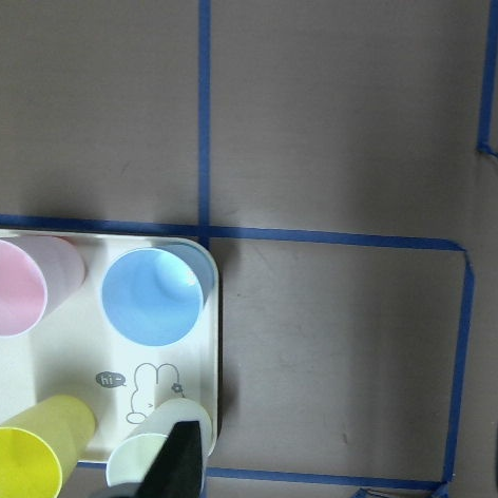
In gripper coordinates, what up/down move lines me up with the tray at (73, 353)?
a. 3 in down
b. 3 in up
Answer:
a. 3 in down
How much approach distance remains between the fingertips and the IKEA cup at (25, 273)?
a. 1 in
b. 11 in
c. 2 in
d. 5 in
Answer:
b. 11 in
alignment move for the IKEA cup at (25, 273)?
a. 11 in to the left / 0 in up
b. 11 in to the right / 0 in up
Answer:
a. 11 in to the left / 0 in up
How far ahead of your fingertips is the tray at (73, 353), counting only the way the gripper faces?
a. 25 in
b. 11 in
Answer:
b. 11 in
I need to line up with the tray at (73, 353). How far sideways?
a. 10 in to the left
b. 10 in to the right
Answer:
a. 10 in to the left
